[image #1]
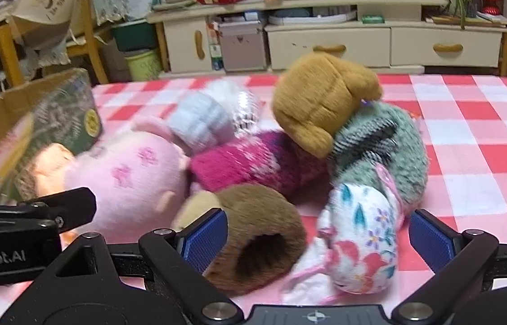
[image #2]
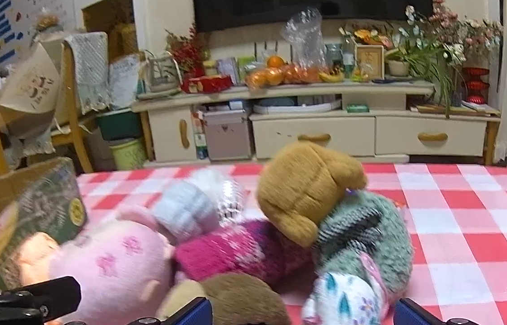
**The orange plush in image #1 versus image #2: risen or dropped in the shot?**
risen

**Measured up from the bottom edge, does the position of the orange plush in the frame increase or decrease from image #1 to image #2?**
decrease

